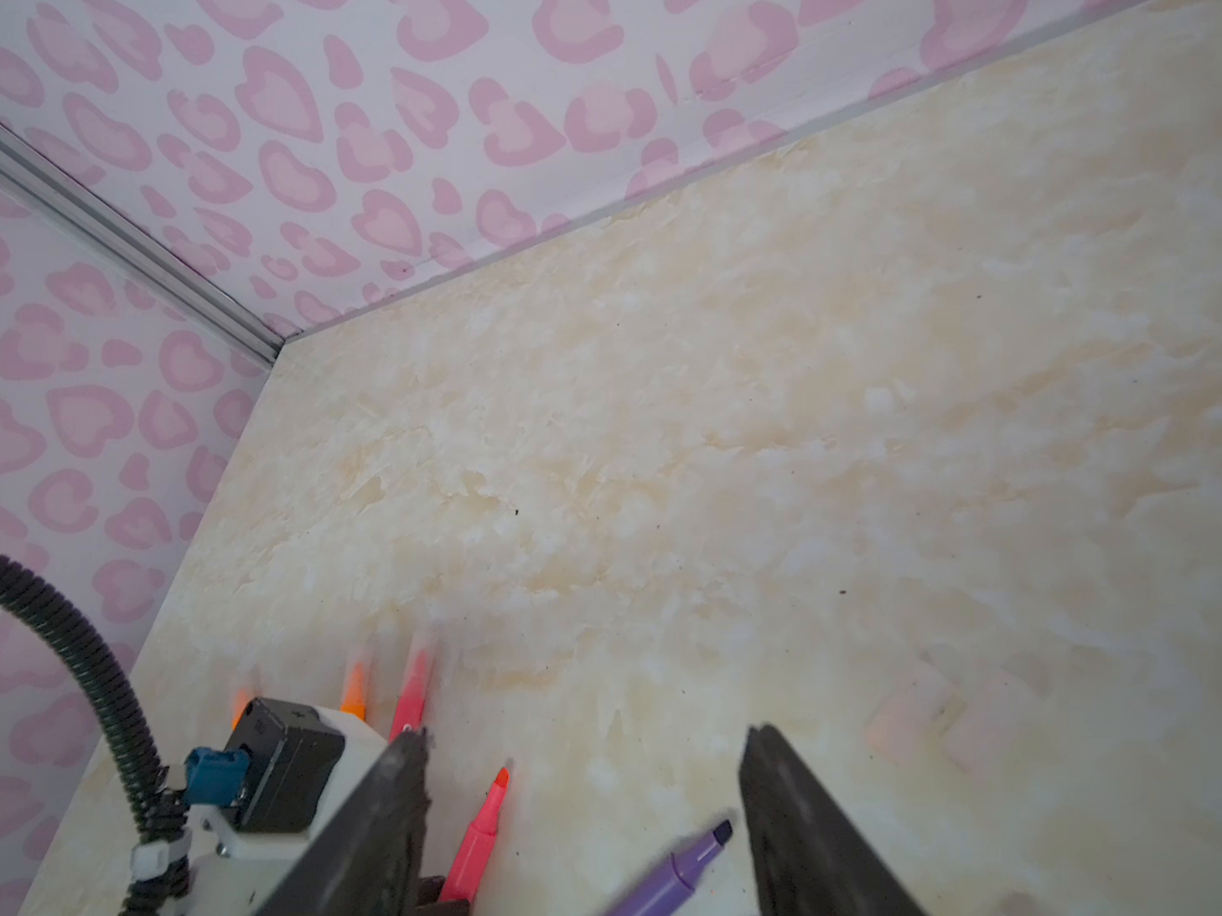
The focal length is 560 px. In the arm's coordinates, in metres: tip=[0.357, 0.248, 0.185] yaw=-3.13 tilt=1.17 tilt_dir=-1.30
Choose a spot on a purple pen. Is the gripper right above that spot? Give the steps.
Purple pen: at (665, 888)
Where the gripper would land: (811, 823)
Gap right in the image ≈ -0.058 m
Gap up in the image ≈ -0.019 m
Image right, in the arm's axes = (cos(yaw), sin(yaw)) = (cos(-3.13), sin(-3.13)) = (-1.000, -0.012)
Image up, in the arm's axes = (-sin(yaw), cos(yaw)) = (0.012, -1.000)
Move = gap right × image right + gap up × image up = -0.058 × (-1.000, -0.012) + (-0.019) × (0.012, -1.000) = (0.058, 0.020) m
Target = tip + move = (0.357, 0.248) + (0.058, 0.020) = (0.415, 0.268) m
Distance to move = √(0.058² + 0.020²) = 0.061 m
Lined up (within 0.02 m)? 0.061 ≥ 0.02, so no
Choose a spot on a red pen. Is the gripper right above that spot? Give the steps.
Red pen: at (476, 846)
Where the gripper would land: (811, 823)
Gap right in the image ≈ -0.156 m
Gap up in the image ≈ -0.003 m
Image right, in the arm's axes = (cos(yaw), sin(yaw)) = (cos(-3.13), sin(-3.13)) = (-1.000, -0.012)
Image up, in the arm's axes = (-sin(yaw), cos(yaw)) = (0.012, -1.000)
Move = gap right × image right + gap up × image up = -0.156 × (-1.000, -0.012) + (-0.003) × (0.012, -1.000) = (0.156, 0.005) m
Target = tip + move = (0.357, 0.248) + (0.156, 0.005) = (0.513, 0.253) m
Distance to move = √(0.156² + 0.005²) = 0.156 m
Lined up (within 0.02 m)? 0.156 ≥ 0.02, so no
